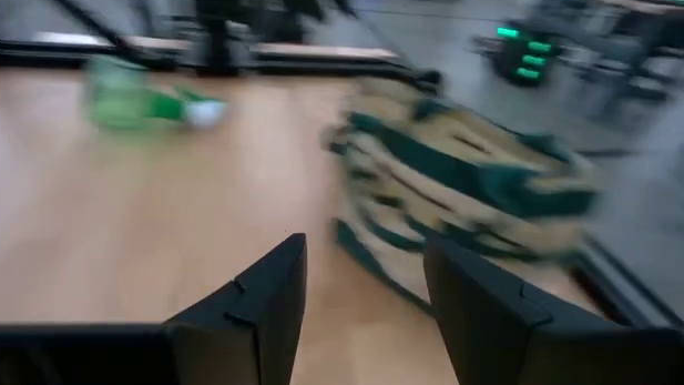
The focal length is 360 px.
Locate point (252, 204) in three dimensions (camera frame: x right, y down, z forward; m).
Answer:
(-0.099, 0.014, 0.397)

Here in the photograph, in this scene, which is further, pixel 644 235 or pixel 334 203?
pixel 644 235

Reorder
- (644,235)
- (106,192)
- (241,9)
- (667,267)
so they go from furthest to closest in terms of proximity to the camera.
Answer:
(644,235), (667,267), (241,9), (106,192)

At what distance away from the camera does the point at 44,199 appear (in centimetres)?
36.5

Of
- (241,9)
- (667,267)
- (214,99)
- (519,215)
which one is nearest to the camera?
(519,215)

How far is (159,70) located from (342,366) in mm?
610

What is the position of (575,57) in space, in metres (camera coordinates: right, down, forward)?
(2.073, -1.198, 3.182)

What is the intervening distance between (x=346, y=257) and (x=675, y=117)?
397.7 centimetres

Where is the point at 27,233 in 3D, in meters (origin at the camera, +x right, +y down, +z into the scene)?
(-0.293, 0.038, 0.328)

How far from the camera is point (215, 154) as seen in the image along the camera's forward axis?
463mm

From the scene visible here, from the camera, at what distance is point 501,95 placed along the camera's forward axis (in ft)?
9.749

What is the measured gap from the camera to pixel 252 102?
0.593 metres

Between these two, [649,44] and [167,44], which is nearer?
[167,44]

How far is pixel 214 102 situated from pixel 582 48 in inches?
140.28

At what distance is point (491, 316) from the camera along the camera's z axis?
0.069 metres

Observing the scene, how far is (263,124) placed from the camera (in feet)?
1.764

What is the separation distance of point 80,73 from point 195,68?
0.189 metres

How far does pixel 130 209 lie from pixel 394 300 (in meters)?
0.281

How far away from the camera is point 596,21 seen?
2.882m

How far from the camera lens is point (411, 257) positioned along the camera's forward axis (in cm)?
28.3

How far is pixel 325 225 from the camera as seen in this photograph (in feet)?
1.266

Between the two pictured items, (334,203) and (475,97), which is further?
(475,97)
